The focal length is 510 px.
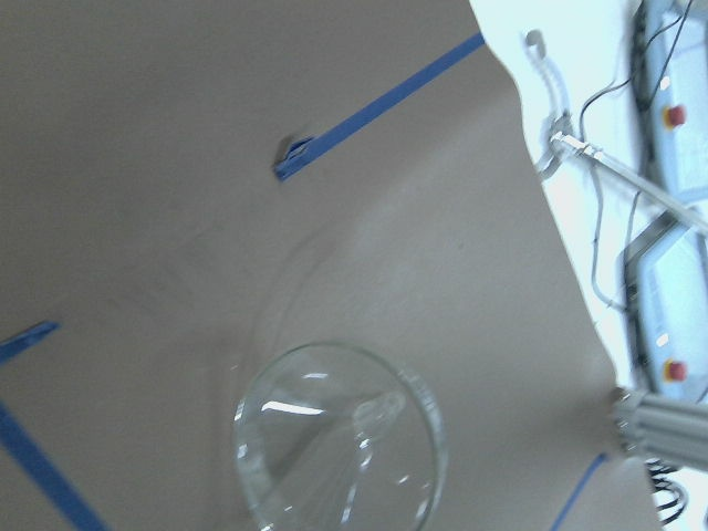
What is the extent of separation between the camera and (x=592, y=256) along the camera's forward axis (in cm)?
66.2

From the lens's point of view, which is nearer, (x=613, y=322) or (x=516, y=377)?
(x=516, y=377)

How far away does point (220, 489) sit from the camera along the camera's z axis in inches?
10.95

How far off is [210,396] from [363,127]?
0.193m

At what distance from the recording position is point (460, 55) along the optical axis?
0.394m

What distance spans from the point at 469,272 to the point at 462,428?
11.8 centimetres

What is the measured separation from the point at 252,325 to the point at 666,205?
0.663 meters

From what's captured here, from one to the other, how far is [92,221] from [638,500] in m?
0.574

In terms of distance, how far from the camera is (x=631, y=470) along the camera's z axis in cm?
52.3

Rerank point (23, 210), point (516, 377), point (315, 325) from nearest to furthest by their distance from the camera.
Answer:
point (23, 210)
point (315, 325)
point (516, 377)

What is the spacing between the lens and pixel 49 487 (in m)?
0.232

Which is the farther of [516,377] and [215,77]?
[516,377]

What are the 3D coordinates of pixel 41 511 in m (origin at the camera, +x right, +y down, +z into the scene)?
(-0.141, 0.109, 0.230)

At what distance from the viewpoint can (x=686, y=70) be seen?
75.4 centimetres

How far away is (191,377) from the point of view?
0.271 metres

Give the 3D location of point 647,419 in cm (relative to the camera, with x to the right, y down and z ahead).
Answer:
(27.2, 14.1, 47.6)

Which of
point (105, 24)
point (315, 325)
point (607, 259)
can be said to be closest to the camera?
point (105, 24)

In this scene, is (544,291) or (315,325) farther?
(544,291)

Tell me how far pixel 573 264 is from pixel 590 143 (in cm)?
26.1

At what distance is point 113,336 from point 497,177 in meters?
0.305

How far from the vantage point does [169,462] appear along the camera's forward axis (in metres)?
0.263

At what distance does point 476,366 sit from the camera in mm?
397

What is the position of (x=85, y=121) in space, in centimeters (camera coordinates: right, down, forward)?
(-12.9, -7.1, 24.6)
